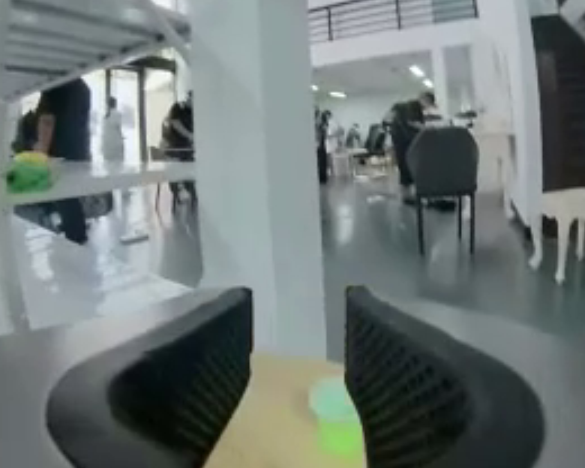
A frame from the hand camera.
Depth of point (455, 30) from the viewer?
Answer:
The depth is 489.4 centimetres.
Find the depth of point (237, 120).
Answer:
Its depth is about 71.9 centimetres.
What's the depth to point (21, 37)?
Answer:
Approximately 76.5 centimetres.
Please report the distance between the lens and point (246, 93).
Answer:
About 68.9 centimetres from the camera.
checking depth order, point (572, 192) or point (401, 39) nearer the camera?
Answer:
Point (572, 192) is the nearer one.
